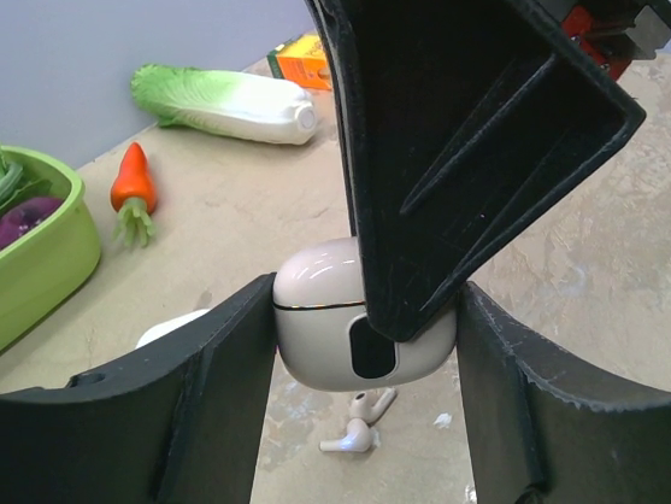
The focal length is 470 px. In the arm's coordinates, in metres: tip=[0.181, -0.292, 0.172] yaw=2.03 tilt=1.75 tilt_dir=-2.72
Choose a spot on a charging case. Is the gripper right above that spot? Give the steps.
Charging case: pixel (330, 350)
Going straight down, the gripper lands at: (367, 296)
Error right in the picture ≈ -0.008 m
Error up in the picture ≈ -0.023 m
Picture right, in the arm's axes = (cos(yaw), sin(yaw)) = (cos(2.03), sin(2.03)) = (-0.443, 0.896)
Picture up, in the arm's axes = (-sin(yaw), cos(yaw)) = (-0.896, -0.443)
Move = error right × picture right + error up × picture up = -0.008 × (-0.443, 0.896) + (-0.023) × (-0.896, -0.443) = (0.024, 0.003) m
New position = tip + move = (0.181, -0.292) + (0.024, 0.003) = (0.205, -0.289) m
Length of the move = √(0.024² + 0.003²) = 0.024 m
Lined up (within 0.02 m)? 0.024 ≥ 0.02, so no
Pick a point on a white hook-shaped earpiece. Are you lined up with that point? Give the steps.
White hook-shaped earpiece: pixel (359, 438)
Going straight down, the gripper lands at: (367, 296)
Error right in the picture ≈ -0.041 m
Error up in the picture ≈ 0.032 m (measured parallel to the ground, though from here the point appears below the landing spot)
Picture right, in the arm's axes = (cos(yaw), sin(yaw)) = (cos(2.03), sin(2.03)) = (-0.443, 0.896)
Picture up, in the arm's axes = (-sin(yaw), cos(yaw)) = (-0.896, -0.443)
Move = error right × picture right + error up × picture up = -0.041 × (-0.443, 0.896) + 0.032 × (-0.896, -0.443) = (-0.011, -0.051) m
New position = tip + move = (0.181, -0.292) + (-0.011, -0.051) = (0.170, -0.343) m
Length of the move = √((-0.011)² + (-0.051)²) = 0.052 m
Lined up (within 0.02 m)? 0.052 ≥ 0.02, so no
